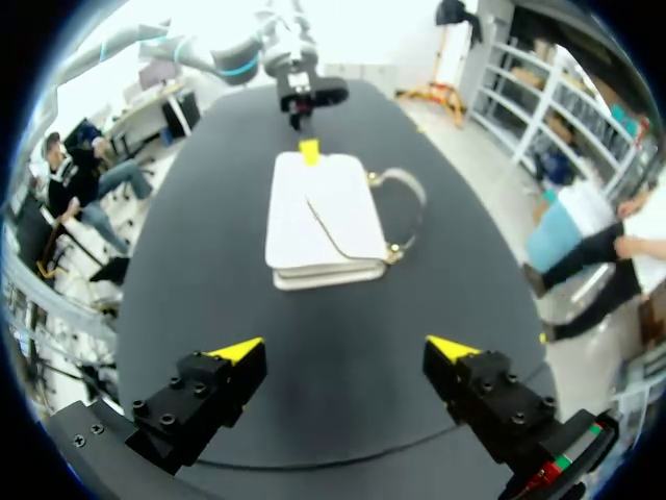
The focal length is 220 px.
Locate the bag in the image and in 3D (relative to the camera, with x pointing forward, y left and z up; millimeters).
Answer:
(313, 219), at (253, 35, 47)

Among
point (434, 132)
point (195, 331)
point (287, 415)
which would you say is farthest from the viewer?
point (434, 132)

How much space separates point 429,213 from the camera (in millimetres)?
348

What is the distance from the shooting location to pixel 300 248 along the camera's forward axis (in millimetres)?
232

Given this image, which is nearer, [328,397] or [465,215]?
[328,397]

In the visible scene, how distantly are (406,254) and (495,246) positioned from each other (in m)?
0.183

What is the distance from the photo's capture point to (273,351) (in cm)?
22.6

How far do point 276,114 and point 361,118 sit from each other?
0.250 m

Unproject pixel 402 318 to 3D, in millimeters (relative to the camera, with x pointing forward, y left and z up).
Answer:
(256, -71, -71)

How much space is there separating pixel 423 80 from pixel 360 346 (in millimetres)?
3480

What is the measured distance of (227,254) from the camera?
11.20 inches

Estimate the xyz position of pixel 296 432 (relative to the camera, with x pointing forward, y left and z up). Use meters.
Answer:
(0.181, 0.051, -0.185)

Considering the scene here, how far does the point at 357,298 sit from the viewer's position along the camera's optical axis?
0.266m

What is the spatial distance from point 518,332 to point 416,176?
33.6cm

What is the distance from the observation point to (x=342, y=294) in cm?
26.8

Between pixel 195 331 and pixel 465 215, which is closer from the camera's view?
pixel 195 331

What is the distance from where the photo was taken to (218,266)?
27.5cm

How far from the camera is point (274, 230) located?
24.0cm
